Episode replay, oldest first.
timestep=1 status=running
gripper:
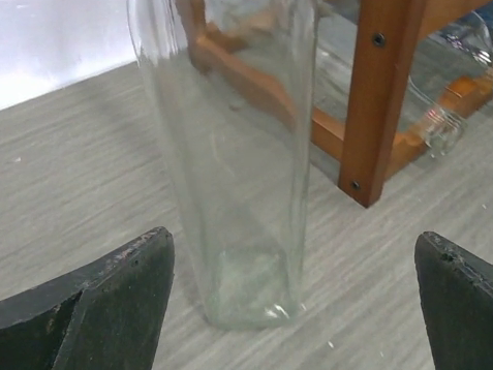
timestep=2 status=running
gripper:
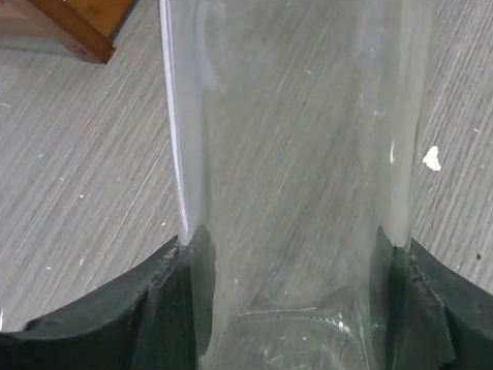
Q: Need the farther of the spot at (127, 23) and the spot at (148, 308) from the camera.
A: The spot at (127, 23) is deeper.
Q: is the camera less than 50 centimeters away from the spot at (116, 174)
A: yes
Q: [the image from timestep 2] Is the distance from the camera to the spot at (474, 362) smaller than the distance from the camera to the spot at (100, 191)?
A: yes
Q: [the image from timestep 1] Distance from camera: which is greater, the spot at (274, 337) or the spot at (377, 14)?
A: Looks like the spot at (274, 337).
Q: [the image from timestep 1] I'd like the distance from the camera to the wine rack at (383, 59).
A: Around 22.6 centimeters.
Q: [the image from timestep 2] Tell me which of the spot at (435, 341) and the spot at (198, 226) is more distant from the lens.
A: Looks like the spot at (198, 226).
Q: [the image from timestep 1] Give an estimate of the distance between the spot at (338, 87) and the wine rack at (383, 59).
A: Approximately 17.5 centimeters.
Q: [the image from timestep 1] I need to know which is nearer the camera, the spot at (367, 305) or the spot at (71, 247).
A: That's the spot at (367, 305).
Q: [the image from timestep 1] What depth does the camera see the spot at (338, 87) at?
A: About 39.9 centimeters from the camera.
